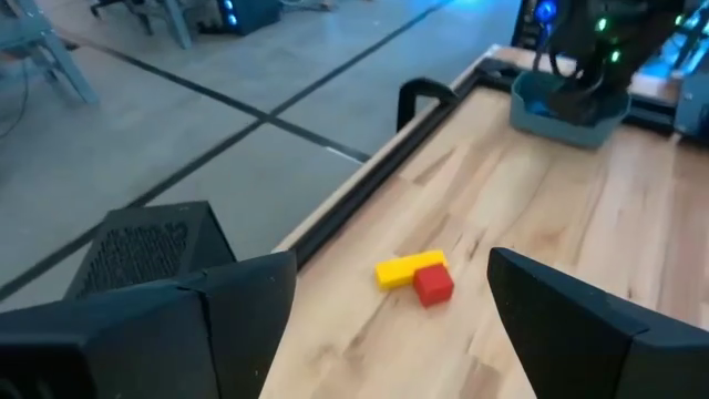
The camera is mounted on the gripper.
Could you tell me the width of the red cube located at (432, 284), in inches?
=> The red cube located at (432, 284): about 1.5 inches.
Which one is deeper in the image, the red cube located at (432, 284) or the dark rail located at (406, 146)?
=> The dark rail, by depth.
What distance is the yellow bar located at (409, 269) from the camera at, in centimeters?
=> About 37.5 centimeters.
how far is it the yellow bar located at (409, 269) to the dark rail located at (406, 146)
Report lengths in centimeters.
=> Close to 22.1 centimeters.
